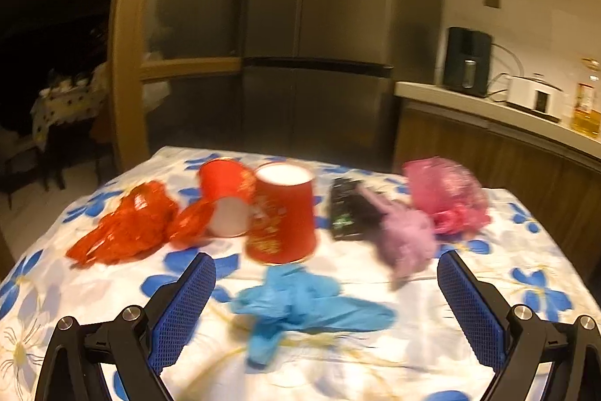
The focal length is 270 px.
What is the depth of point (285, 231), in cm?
23.3
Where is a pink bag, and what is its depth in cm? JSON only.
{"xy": [445, 190], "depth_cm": 30.0}
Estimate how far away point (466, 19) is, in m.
1.072
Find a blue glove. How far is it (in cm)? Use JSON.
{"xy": [295, 300], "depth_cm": 16.9}
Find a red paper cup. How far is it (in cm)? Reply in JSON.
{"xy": [282, 224], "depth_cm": 22.9}
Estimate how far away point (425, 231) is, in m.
0.257
